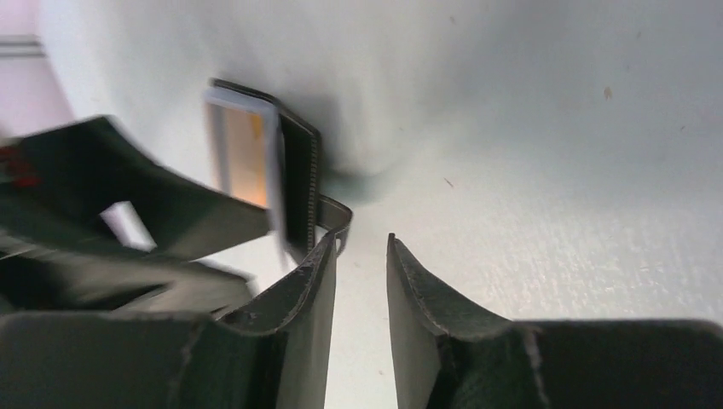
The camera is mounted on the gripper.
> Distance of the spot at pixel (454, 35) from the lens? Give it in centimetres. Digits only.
15.9
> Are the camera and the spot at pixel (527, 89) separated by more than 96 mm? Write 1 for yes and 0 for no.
1
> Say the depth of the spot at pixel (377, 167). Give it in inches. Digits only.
8.4
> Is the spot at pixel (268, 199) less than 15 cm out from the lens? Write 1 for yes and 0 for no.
0
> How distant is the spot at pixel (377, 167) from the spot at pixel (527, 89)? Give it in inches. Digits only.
3.6
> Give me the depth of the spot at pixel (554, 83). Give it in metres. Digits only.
0.139
